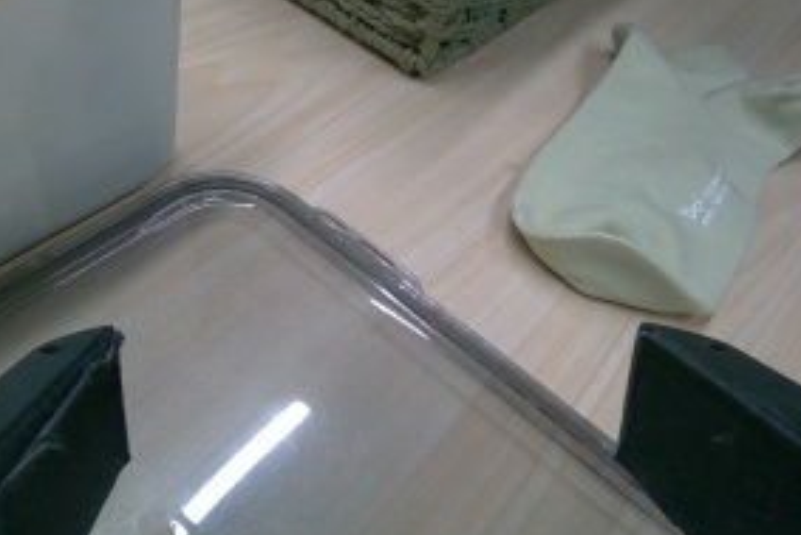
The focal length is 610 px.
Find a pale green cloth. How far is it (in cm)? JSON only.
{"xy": [638, 196], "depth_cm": 21.6}
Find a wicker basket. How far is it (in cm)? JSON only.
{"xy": [425, 21], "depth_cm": 22.5}
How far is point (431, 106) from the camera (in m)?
0.236
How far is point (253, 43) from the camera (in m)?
0.242
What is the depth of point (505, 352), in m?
0.174
